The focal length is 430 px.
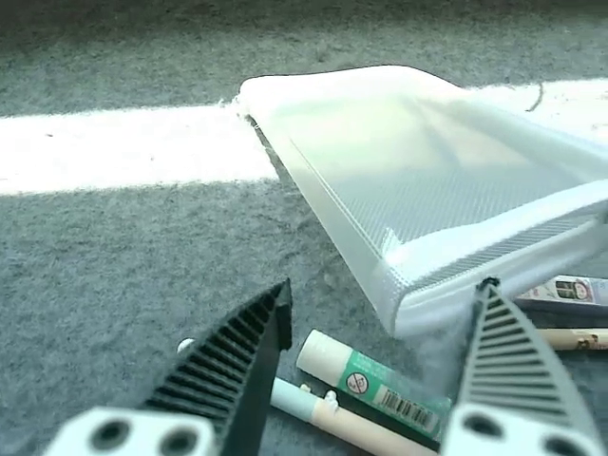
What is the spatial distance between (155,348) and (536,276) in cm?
17.2

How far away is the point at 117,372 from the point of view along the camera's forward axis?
20.6cm

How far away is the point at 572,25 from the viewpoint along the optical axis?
15.45 inches

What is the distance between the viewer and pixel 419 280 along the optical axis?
0.426 feet

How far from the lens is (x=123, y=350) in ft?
0.694

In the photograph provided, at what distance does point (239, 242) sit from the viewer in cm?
24.8

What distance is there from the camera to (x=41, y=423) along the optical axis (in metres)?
0.192

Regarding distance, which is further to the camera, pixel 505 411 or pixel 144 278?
pixel 144 278

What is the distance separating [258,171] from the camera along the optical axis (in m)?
0.277

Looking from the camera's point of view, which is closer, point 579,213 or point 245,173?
point 579,213

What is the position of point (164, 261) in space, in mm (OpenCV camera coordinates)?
(-77, 19, 239)

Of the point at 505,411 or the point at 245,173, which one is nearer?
the point at 505,411

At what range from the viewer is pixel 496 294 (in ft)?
0.364

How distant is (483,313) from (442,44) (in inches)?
12.61

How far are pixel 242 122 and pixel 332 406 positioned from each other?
196 millimetres

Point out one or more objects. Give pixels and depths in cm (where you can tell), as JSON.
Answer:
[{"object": "pouch", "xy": [427, 161]}, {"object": "green-labelled glue stick", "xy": [381, 388], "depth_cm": 19.1}, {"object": "cream pen", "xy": [328, 420], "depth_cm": 19.0}]

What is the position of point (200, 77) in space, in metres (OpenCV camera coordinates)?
(-0.077, -0.113, 0.324)

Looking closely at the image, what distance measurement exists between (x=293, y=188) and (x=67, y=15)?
0.839 ft
